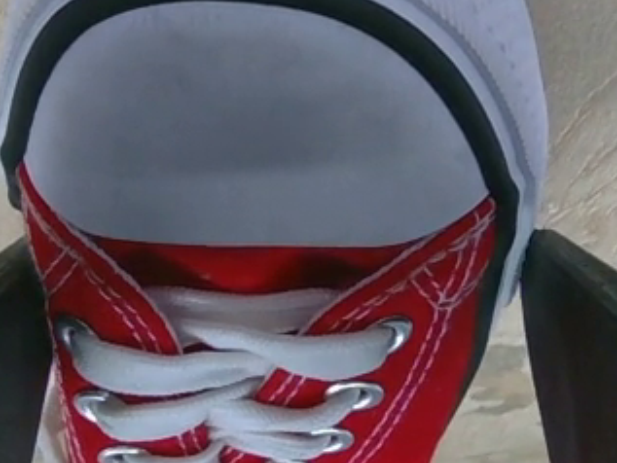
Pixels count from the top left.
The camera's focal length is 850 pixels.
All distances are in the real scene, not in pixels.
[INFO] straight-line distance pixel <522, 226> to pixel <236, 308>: 4.6 centimetres.
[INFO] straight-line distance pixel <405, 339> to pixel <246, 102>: 5.2 centimetres.
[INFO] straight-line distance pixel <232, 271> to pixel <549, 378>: 5.2 centimetres.
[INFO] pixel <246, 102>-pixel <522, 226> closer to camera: Pixel <246, 102>.
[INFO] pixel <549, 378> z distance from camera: 13.4 centimetres.
